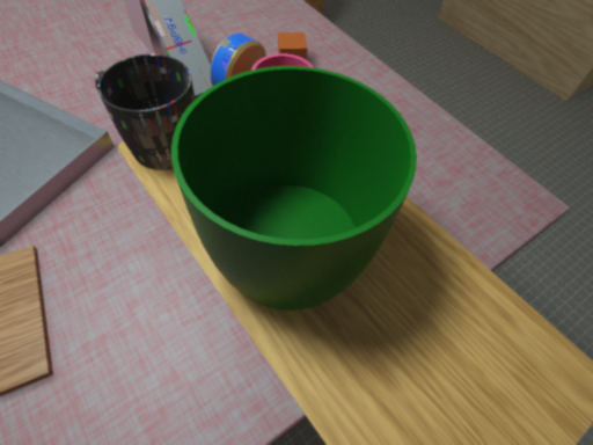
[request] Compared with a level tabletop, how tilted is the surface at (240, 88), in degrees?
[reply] Roughly 90°
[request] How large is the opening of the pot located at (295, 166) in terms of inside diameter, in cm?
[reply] Roughly 18.1 cm
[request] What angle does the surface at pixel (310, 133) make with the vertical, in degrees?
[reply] Roughly 4°
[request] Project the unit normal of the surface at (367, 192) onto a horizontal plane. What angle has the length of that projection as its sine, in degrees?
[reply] Roughly 83°
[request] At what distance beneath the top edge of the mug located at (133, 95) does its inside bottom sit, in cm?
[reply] Roughly 9.4 cm
